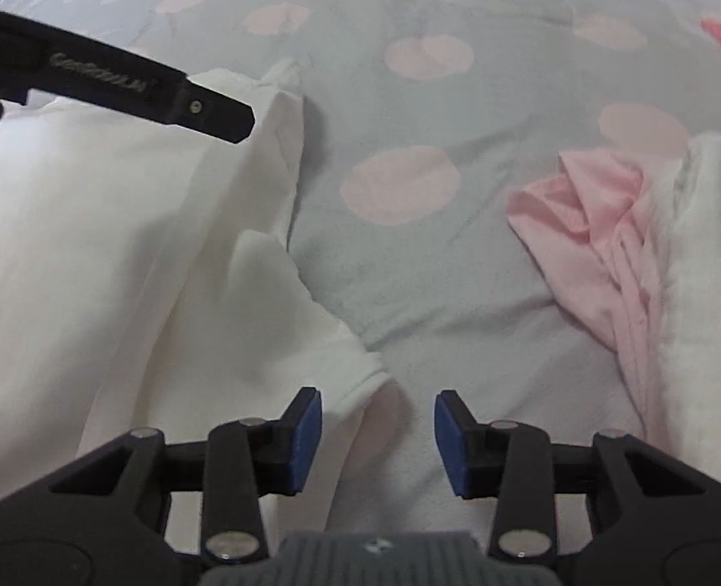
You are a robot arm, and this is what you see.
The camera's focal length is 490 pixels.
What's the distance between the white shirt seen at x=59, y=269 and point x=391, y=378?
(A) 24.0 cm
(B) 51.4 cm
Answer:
A
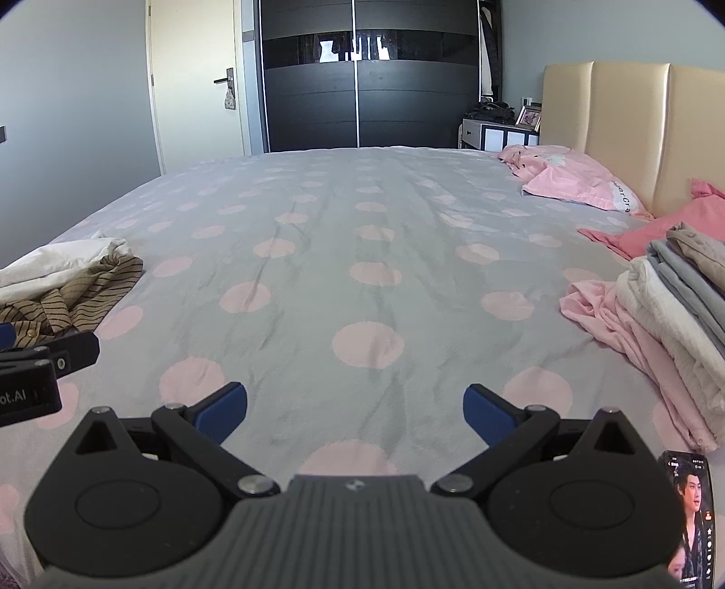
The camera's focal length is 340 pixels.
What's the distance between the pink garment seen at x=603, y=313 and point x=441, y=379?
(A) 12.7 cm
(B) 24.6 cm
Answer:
B
